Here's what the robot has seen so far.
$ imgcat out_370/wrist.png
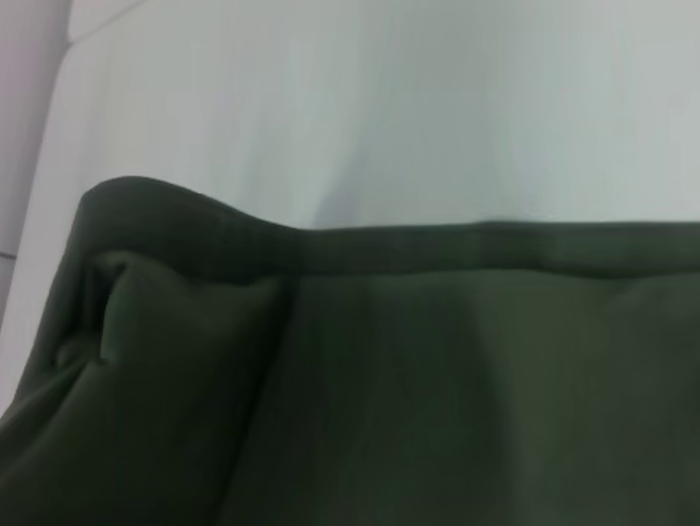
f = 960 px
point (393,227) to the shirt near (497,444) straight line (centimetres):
12
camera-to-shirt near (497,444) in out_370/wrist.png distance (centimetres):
35
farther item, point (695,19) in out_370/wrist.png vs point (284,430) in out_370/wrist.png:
point (284,430) in out_370/wrist.png
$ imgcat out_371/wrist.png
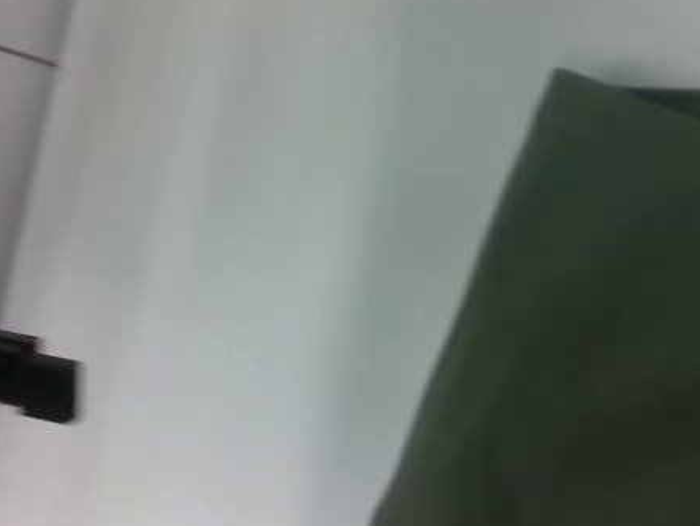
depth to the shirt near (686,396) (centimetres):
27
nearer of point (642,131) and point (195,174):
point (642,131)
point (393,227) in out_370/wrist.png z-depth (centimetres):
43
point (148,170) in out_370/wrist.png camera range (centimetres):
69
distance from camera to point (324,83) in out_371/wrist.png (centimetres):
47
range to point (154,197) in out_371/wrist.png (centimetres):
61
